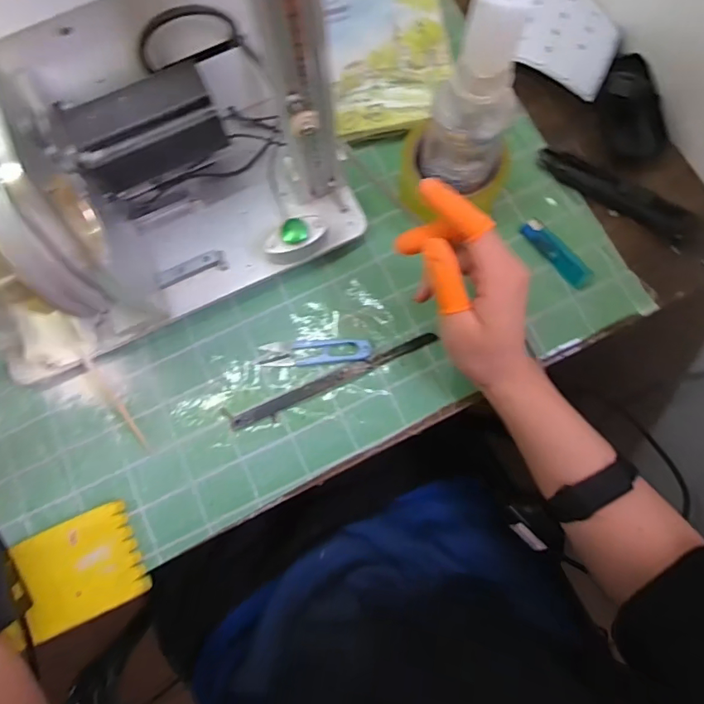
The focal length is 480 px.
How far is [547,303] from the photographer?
17.74 inches

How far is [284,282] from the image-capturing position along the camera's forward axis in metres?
0.459

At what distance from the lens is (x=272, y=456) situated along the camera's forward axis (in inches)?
16.78

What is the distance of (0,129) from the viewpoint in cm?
26.5

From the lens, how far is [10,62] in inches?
13.48

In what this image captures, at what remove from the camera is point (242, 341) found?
17.90 inches

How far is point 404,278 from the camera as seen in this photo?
18.16 inches

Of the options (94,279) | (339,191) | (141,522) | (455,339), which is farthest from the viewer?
(339,191)

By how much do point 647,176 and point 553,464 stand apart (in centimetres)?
30.8

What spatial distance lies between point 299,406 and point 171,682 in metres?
0.377

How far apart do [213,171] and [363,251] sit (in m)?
0.164

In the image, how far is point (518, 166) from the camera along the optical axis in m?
0.489

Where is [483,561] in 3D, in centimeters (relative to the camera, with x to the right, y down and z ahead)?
(11.9, 19.0, 43.7)

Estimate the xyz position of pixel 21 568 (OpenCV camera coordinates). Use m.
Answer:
(-0.274, 0.180, 0.400)

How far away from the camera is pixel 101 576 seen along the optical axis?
15.63 inches

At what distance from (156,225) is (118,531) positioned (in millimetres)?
276

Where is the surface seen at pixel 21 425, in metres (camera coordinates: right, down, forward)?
(-0.303, 0.067, 0.442)

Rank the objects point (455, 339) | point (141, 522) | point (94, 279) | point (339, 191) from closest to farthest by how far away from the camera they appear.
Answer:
point (94, 279) → point (455, 339) → point (141, 522) → point (339, 191)

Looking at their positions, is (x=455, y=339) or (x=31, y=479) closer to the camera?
(x=455, y=339)

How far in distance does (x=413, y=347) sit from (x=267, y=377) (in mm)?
137

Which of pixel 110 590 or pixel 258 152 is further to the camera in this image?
pixel 258 152

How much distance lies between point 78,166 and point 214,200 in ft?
0.418

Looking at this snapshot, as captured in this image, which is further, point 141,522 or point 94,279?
point 141,522
